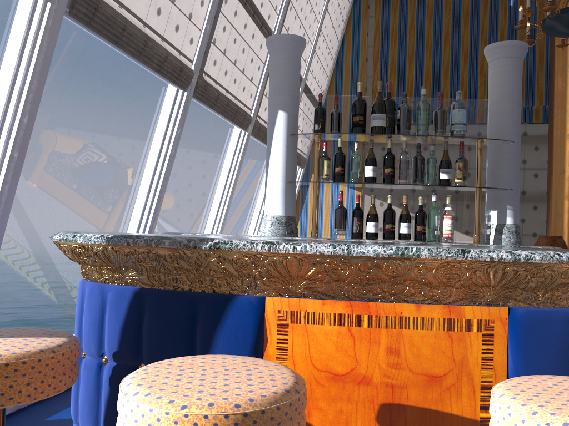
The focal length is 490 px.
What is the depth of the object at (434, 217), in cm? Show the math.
Edge pixels: (434, 192), (432, 242)
True span ≈ 27.2 cm
Span in the image = √((434 − 432)² + (242 − 192)²) = 50 px
Distance = focal length × true span ÷ span in the image = 490 × 27.2 ÷ 50 = 266.6 cm
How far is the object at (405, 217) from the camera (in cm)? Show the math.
Edge pixels: (405, 195), (404, 240)
True span ≈ 24.4 cm
Span in the image = √((405 − 404)² + (240 − 195)²) = 45 px
Distance = focal length × true span ÷ span in the image = 490 × 24.4 ÷ 45 = 265.7 cm
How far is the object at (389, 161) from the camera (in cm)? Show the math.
Edge pixels: (389, 138), (388, 183)
True span ≈ 24.2 cm
Span in the image = √((389 − 388)² + (183 − 138)²) = 45 px
Distance = focal length × true span ÷ span in the image = 490 × 24.2 ÷ 45 = 263.5 cm
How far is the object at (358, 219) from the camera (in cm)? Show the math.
Edge pixels: (358, 194), (356, 239)
True span ≈ 24.5 cm
Span in the image = √((358 − 356)² + (239 − 194)²) = 45 px
Distance = focal length × true span ÷ span in the image = 490 × 24.5 ÷ 45 = 266.8 cm
